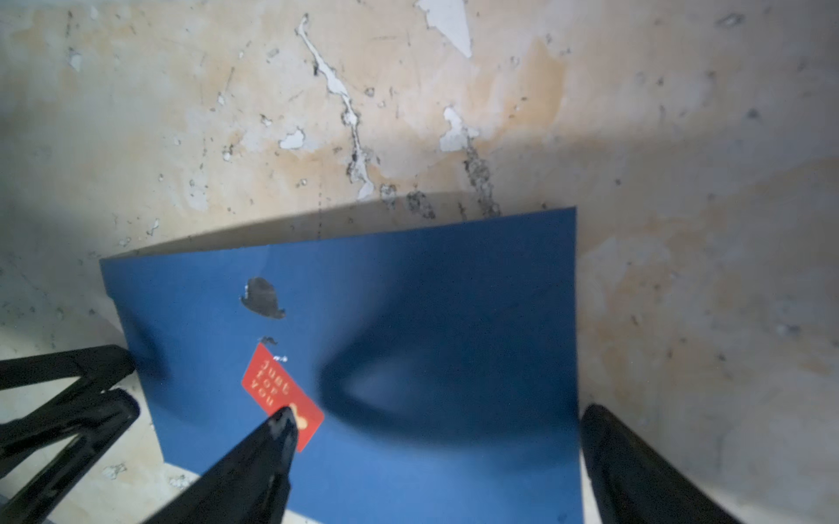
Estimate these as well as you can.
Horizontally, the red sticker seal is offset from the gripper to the left.
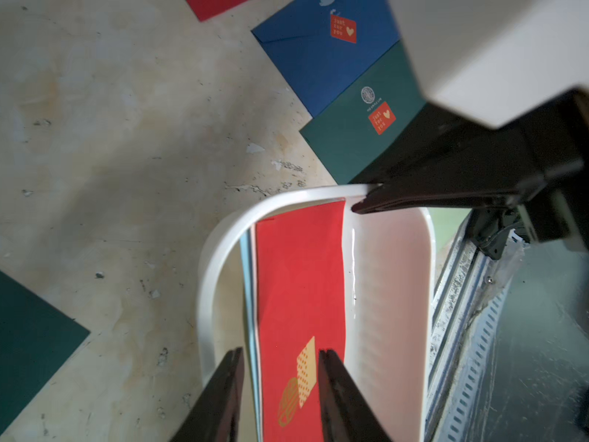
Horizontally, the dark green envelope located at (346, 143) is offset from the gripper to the right.
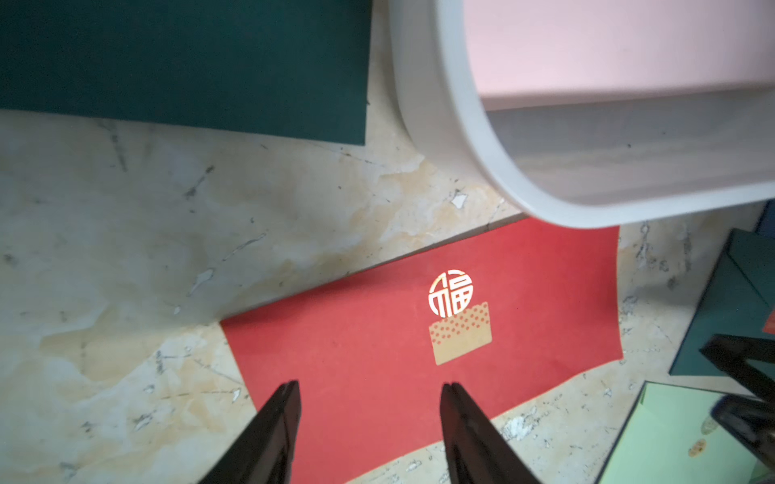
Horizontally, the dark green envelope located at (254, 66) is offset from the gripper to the left.
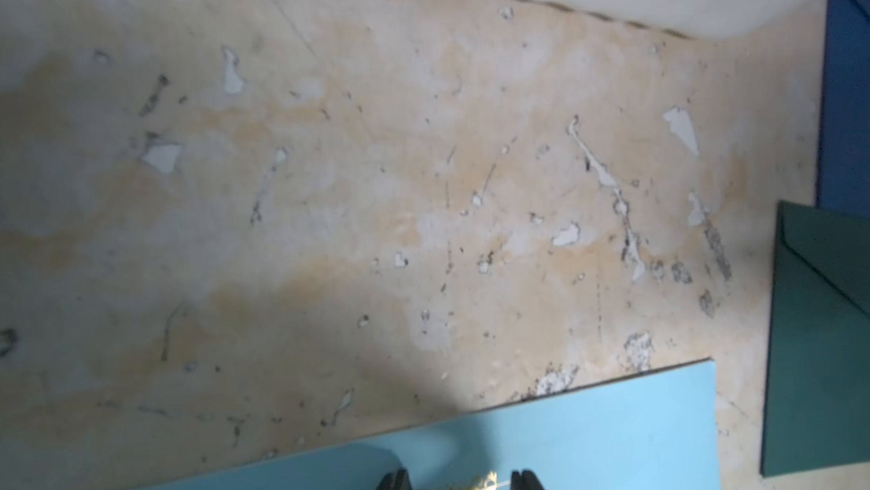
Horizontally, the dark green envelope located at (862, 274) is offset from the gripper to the right.
